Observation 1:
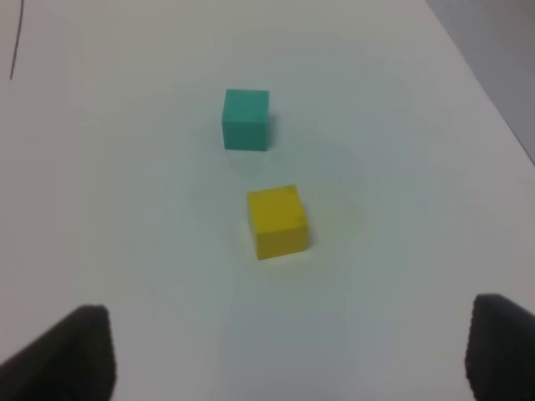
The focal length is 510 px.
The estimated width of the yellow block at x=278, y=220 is 1.7 inches.
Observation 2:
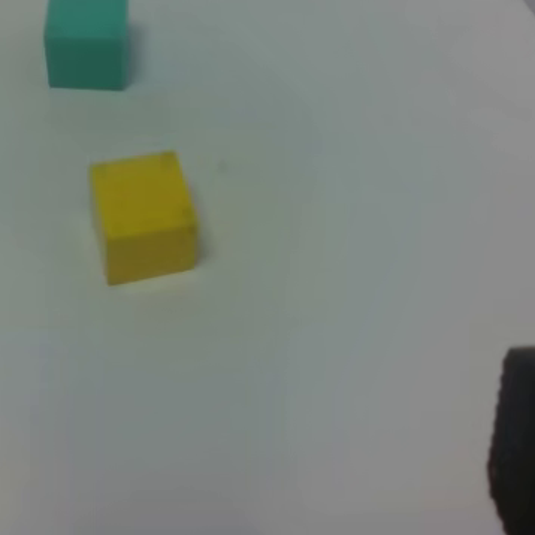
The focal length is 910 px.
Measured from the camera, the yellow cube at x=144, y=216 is 15.6 inches away.
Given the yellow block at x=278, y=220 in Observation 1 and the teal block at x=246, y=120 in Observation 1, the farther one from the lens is the teal block.
